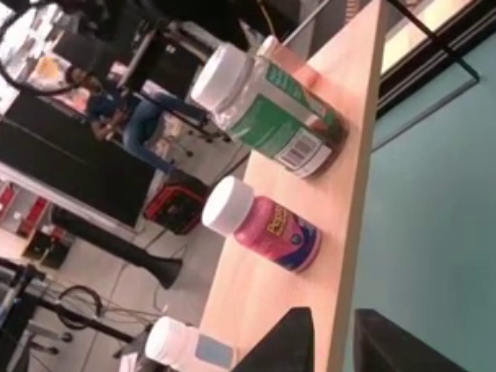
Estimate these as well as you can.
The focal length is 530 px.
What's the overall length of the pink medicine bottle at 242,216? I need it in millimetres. 86 millimetres
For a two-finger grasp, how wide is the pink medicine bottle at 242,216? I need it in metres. 0.04 metres
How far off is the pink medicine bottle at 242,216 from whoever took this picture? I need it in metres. 0.35 metres
